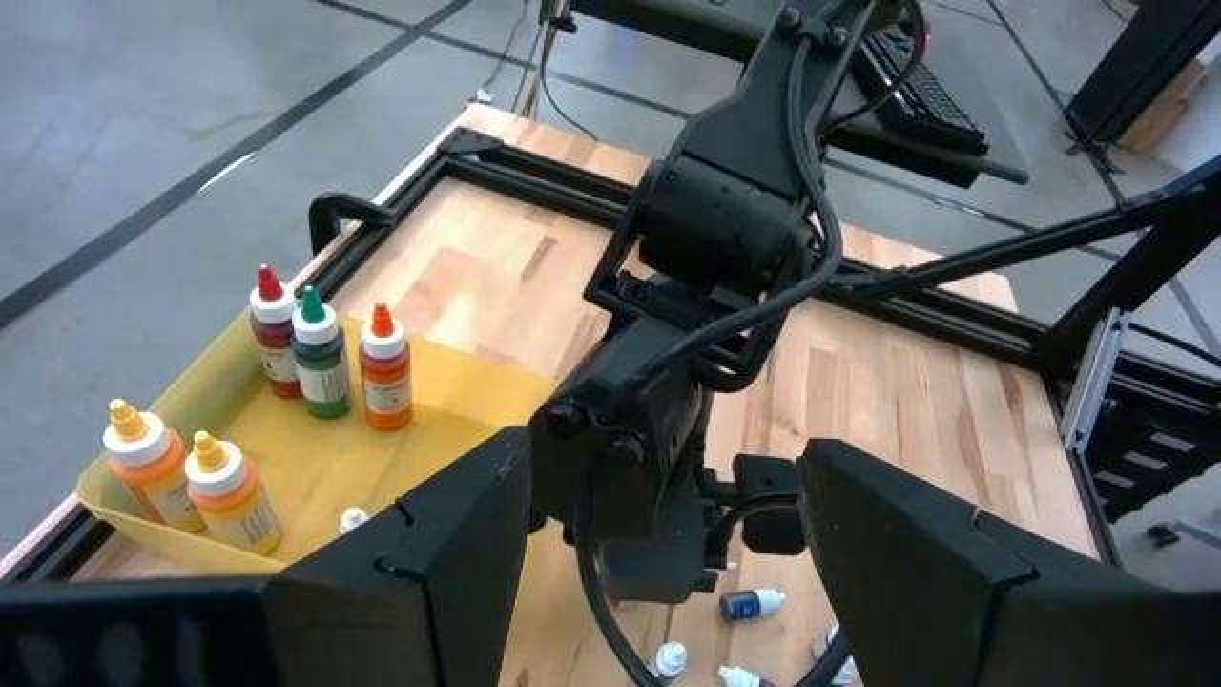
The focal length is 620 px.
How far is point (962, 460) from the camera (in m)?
0.584
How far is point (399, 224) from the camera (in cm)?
64.5
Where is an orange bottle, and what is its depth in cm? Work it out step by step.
Position in the image: (384, 334)
Edge pixels: (361, 367), (409, 365)
Size in pixels = sqrt((409 - 361)**2 + (367 - 365)**2) = 48 px
Real size ~ 3.2 cm
Distance from the camera = focal length * real size / size in pixels = 620 * 3.2 / 48 = 41.3 cm
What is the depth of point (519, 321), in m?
0.588
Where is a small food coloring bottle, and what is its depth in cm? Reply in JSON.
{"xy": [142, 441], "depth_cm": 32.7}
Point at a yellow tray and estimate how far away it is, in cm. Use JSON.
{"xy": [336, 464], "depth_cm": 45.2}
